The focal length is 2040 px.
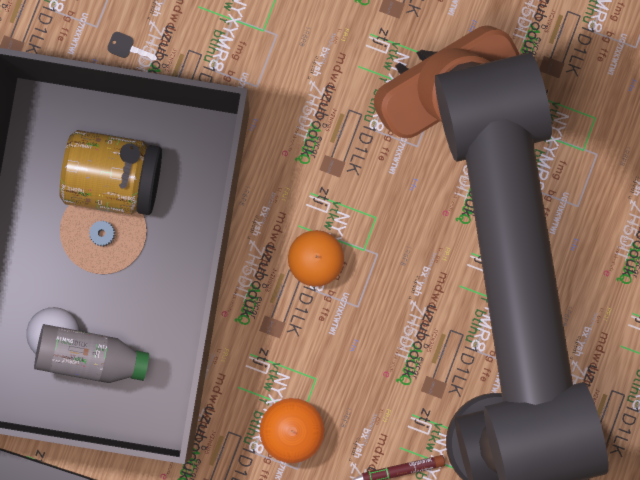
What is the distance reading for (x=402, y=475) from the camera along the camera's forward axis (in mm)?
2188

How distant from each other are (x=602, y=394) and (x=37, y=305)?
61.7 centimetres

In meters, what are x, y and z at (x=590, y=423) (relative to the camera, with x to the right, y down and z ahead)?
(0.228, 0.155, 1.720)

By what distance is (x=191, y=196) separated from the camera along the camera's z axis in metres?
2.210

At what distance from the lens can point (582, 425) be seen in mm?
1720

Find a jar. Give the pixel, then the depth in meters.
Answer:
(104, 172), 2.127 meters

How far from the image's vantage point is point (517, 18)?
2234 mm

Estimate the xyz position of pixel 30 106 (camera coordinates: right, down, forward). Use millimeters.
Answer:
(-314, -145, 2213)

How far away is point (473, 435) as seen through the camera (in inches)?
80.98

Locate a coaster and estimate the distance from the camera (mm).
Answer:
[108,254], 2200 mm

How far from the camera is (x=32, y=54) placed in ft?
6.722

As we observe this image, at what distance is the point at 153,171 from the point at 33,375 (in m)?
0.262

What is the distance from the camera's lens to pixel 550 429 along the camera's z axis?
172.0 cm

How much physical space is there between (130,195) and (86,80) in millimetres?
130

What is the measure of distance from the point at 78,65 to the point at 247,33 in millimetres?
246

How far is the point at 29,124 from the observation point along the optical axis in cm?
221.2
